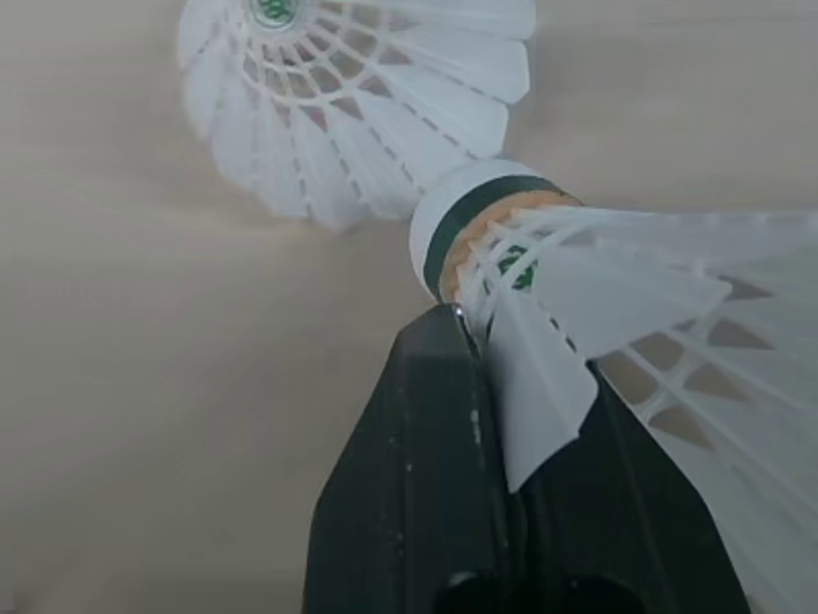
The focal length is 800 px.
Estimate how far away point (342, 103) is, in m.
0.146
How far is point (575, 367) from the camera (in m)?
0.078
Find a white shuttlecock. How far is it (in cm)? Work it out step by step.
Location: (360, 17)
Opposite edges: (178, 40), (522, 40)
Span in the image = 522 − 178 = 344 px
Actual span ≈ 6.6 cm
Depth = focal length × actual span ÷ span in the image = 800 × 6.6 ÷ 344 = 15.3 cm
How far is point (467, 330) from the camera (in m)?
0.088
